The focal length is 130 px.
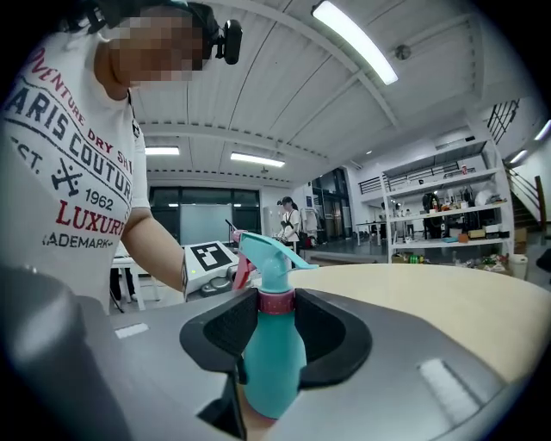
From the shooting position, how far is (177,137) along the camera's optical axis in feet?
6.19

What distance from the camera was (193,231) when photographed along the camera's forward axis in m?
3.64

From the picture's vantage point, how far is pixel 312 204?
17.137 ft

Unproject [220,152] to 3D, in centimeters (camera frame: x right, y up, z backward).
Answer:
(-125.8, 167.9, -264.8)

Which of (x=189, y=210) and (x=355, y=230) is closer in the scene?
(x=189, y=210)

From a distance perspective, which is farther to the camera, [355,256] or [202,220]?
[202,220]

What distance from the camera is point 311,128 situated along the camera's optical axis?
7.025ft

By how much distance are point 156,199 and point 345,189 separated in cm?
794.8

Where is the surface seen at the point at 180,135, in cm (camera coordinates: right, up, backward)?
(-163.0, 153.1, -167.9)

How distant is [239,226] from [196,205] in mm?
1568

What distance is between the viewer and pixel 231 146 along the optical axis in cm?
254.0

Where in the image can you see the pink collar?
[276,301]

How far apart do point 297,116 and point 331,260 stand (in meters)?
3.25

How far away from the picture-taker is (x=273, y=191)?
460.3cm

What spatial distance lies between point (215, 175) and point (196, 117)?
7.134 feet

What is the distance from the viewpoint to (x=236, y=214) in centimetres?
428.9

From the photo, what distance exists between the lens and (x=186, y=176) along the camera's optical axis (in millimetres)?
3280

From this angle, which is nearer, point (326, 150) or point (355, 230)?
point (326, 150)
